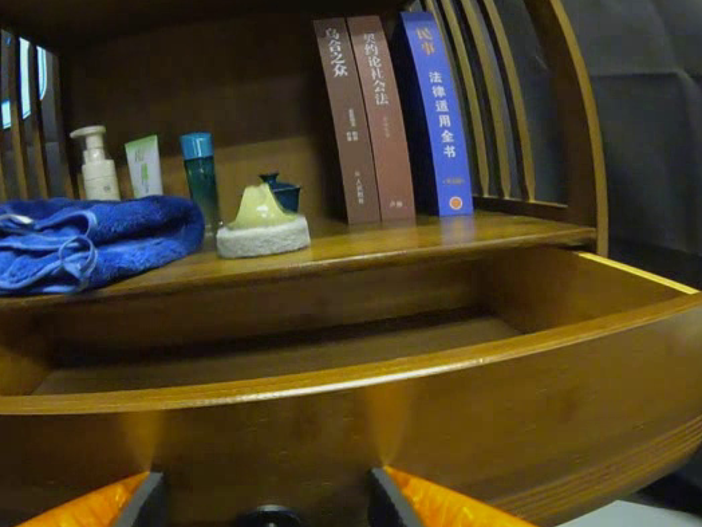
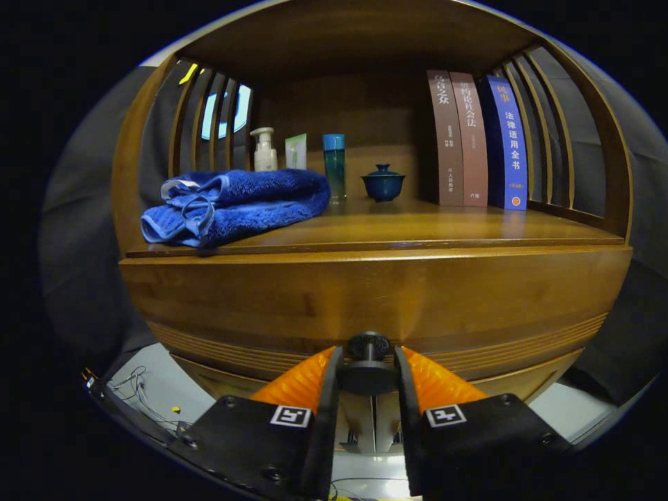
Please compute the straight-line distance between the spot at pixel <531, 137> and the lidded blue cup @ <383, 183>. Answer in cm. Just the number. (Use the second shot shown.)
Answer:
27.3
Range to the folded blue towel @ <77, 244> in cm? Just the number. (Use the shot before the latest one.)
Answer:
26.7
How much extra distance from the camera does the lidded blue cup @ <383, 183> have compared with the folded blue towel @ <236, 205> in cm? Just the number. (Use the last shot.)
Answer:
14.8
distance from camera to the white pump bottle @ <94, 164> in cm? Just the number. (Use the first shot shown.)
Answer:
46.1
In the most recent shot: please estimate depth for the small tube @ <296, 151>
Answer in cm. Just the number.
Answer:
36.1
